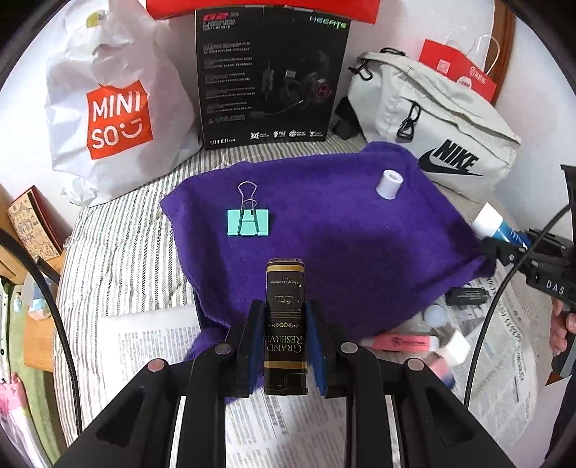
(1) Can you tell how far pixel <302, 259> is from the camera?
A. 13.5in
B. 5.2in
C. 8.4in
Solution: C.
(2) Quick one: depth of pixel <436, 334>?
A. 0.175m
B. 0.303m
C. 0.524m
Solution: A.
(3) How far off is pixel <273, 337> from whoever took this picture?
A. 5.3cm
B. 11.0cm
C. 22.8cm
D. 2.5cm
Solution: B.
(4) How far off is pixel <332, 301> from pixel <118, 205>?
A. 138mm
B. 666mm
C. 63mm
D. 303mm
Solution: D.
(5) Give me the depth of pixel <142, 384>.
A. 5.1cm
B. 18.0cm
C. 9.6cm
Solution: A.
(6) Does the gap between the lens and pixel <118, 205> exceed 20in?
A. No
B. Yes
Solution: A.
